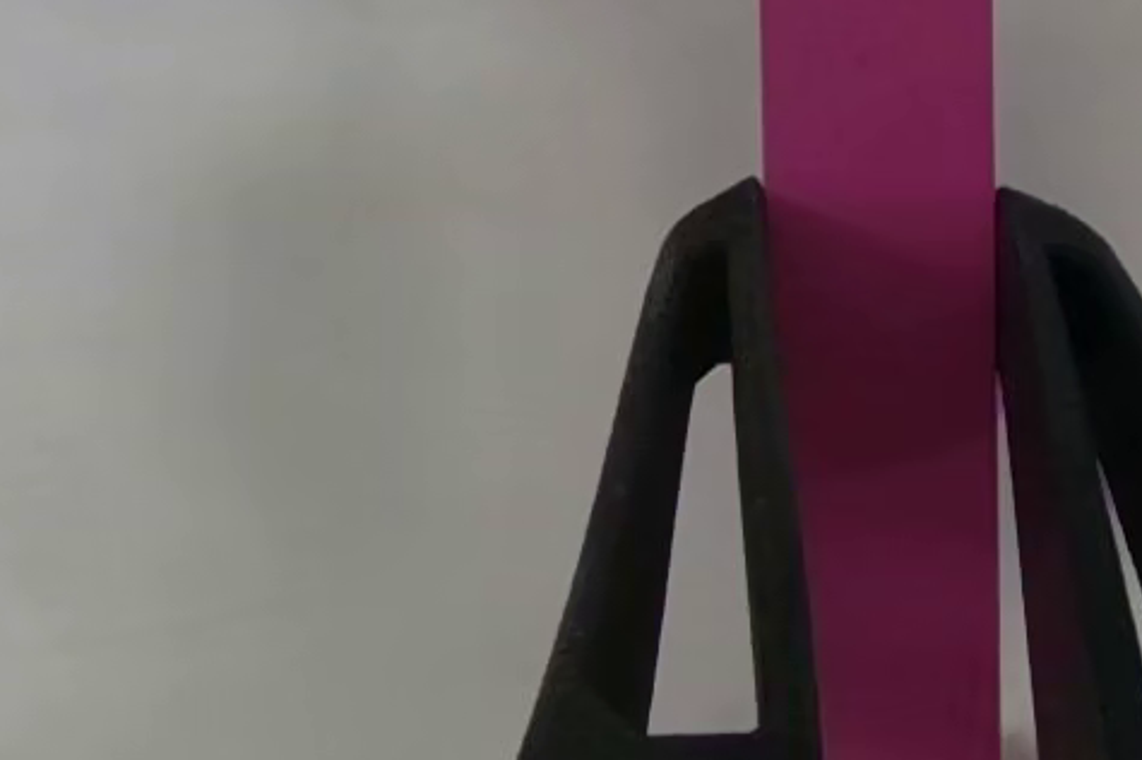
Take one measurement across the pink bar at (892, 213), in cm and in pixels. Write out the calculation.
Actual size ≈ 1.7 cm
Endpoints: (773, 217), (994, 211)
Size in pixels = √((994 − 773)² + (217 − 211)²) = 221 px
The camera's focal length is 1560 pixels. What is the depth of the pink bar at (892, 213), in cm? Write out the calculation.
Distance = focal length × actual size / size in pixels = 1560 × 1.7 / 221 = 12.0 cm
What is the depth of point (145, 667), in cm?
16.8
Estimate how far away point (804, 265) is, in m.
0.122
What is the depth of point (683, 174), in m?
0.176
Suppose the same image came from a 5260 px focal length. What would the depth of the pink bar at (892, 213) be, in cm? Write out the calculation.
Distance = focal length × actual size / size in pixels = 5260 × 1.7 / 221 = 40.5 cm
